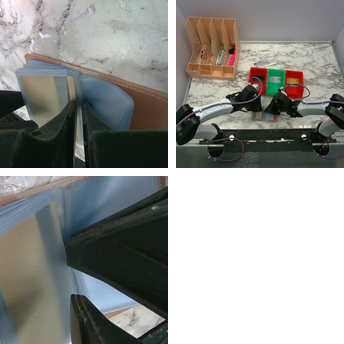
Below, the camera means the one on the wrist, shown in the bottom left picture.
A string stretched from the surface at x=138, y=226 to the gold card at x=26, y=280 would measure 6.3 cm.
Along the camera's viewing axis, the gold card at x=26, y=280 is 16.2 cm out.
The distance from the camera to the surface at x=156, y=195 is 16.3 cm.
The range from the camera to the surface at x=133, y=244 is 15.7 cm.
